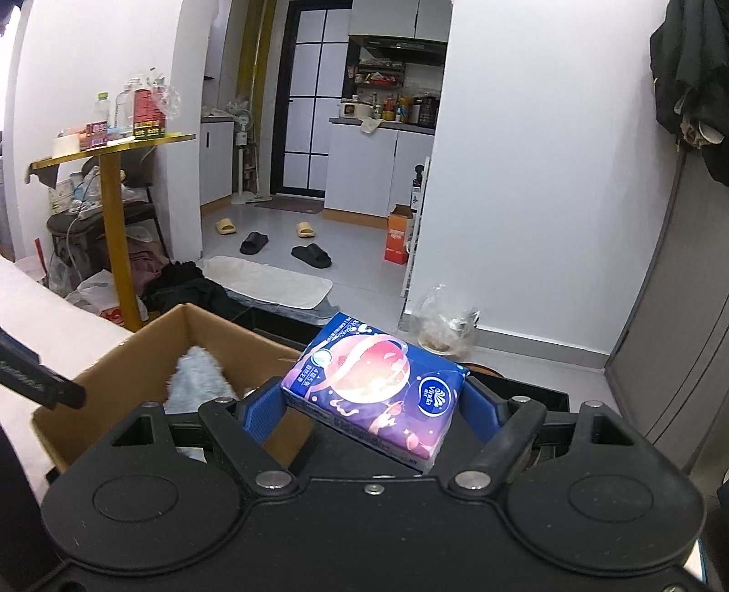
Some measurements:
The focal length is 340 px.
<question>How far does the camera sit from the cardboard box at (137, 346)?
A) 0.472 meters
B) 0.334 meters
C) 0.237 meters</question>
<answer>C)</answer>
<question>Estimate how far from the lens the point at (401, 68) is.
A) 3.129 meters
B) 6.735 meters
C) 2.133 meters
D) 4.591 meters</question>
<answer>C)</answer>
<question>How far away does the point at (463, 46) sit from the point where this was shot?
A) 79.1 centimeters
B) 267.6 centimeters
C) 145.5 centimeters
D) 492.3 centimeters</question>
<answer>A)</answer>
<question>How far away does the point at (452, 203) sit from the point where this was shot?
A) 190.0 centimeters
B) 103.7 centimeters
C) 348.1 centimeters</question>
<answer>B)</answer>
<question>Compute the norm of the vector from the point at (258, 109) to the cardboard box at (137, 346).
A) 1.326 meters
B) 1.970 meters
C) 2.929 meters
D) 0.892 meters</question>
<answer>C)</answer>
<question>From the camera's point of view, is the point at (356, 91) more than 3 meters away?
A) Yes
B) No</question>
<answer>B)</answer>
